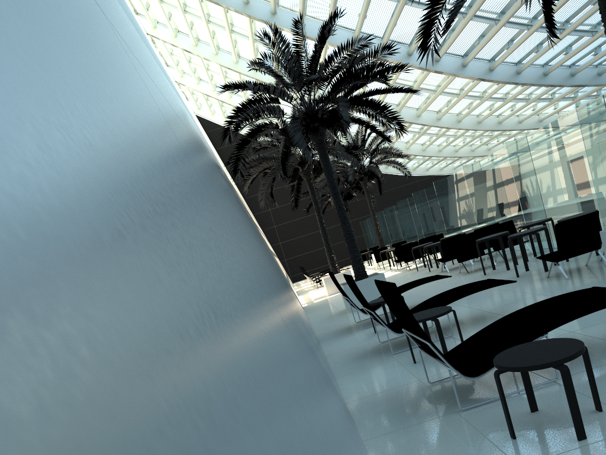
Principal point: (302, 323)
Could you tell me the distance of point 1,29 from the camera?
708 mm

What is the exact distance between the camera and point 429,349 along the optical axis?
4.55 meters

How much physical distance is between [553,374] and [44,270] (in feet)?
14.9

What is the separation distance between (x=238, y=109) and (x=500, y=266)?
6985 mm

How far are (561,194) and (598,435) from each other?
9401 millimetres

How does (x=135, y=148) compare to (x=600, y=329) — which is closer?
(x=135, y=148)

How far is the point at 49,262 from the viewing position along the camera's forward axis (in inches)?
17.6

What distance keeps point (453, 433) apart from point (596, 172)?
293 inches

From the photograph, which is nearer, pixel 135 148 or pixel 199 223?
pixel 135 148

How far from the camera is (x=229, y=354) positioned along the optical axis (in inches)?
38.3

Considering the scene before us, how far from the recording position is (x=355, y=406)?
5.10m

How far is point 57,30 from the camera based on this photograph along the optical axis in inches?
44.5

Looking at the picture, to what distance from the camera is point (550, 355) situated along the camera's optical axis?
3.21 meters

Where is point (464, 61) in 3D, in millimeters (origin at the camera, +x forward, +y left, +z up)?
(17415, -5463, 8844)

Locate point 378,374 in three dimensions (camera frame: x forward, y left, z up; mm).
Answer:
(6024, -881, -589)

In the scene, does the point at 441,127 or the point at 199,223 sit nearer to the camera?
the point at 199,223

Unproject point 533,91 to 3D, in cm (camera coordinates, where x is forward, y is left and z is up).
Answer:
(2067, -923, 929)

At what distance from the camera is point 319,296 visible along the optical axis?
19120 mm

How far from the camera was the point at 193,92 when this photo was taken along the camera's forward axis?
32.7 meters

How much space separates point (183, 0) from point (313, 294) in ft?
40.4

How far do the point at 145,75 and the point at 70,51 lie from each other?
2.69m

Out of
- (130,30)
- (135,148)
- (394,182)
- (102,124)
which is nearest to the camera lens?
(102,124)

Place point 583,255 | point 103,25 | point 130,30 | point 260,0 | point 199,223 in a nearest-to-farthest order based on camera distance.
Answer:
point 199,223 → point 103,25 → point 130,30 → point 583,255 → point 260,0
